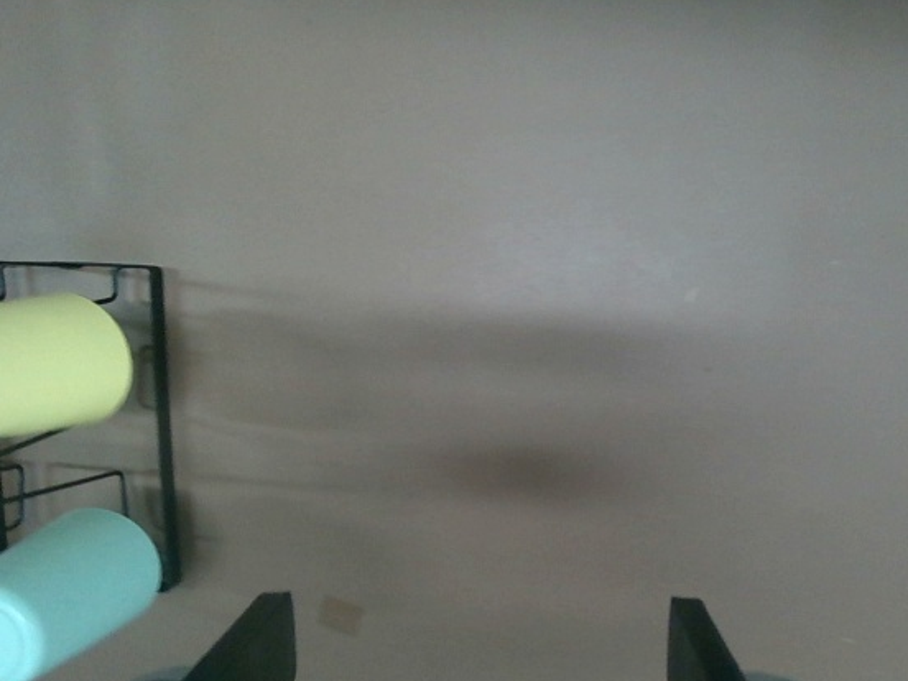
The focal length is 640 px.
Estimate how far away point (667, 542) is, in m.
0.429
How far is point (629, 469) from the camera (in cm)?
42.4
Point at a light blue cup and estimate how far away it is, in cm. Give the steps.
Location: (83, 574)
Edges: (26, 536), (92, 643)
Apparent size = √((92 - 26)² + (643 - 536)²) = 126 px
Actual size ≈ 6.5 cm
Distance from the camera = focal length · actual size / apparent size = 640 · 6.5 / 126 = 33.0 cm
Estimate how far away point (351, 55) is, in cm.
39.5
